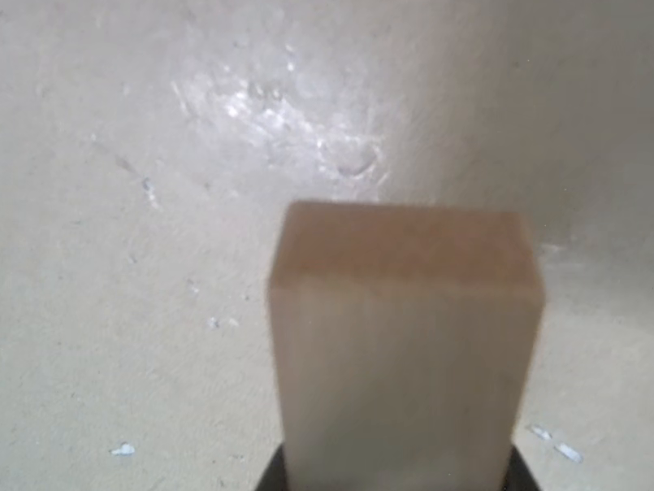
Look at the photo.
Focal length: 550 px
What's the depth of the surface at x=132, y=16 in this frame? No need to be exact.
Approximately 4 inches.
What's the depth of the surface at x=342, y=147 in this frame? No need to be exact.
Approximately 4 inches.
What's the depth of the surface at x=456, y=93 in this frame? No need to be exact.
Approximately 4 inches.
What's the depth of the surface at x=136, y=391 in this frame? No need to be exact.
Approximately 7 inches.
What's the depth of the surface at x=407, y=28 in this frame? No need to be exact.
Approximately 4 inches.
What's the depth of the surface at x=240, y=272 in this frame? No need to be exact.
Approximately 5 inches.
